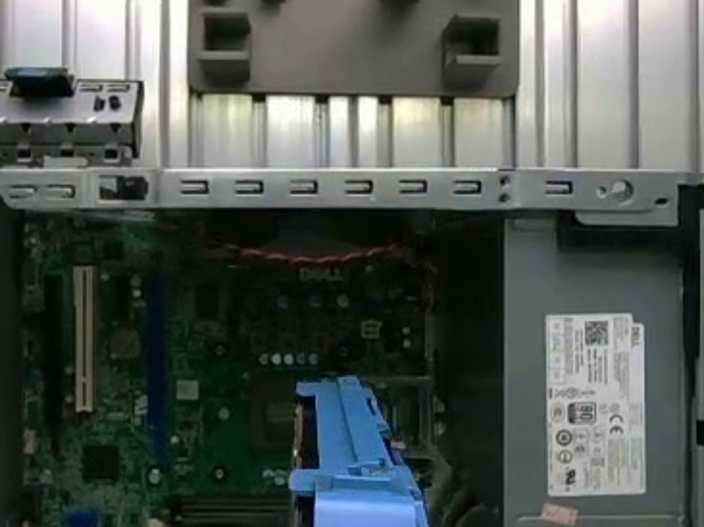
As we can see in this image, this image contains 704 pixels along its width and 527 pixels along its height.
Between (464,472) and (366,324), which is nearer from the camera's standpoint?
(464,472)

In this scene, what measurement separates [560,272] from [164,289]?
0.236 m

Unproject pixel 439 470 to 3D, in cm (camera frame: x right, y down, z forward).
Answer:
(5.4, 12.9, 47.8)

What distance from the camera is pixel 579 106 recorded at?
49.6 cm

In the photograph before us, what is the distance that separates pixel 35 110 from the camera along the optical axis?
33.6 centimetres

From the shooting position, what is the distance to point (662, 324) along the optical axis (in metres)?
0.333

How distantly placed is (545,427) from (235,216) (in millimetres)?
159

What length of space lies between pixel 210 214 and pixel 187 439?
0.193m

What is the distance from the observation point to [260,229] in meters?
0.318

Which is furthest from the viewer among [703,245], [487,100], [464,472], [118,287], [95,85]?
[487,100]

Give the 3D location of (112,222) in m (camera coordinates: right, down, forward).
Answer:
(-0.144, -0.025, 0.449)

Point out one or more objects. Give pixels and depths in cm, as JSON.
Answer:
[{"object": "white printed sticker", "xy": [595, 406], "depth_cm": 33.1}, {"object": "power supply", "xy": [595, 270], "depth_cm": 33.1}]

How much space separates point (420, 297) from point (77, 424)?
220mm

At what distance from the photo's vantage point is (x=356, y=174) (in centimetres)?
30.7

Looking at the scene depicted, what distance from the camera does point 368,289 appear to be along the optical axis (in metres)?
0.463

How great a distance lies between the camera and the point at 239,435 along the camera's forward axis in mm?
456

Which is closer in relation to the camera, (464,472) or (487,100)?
(464,472)

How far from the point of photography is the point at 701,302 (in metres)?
0.324
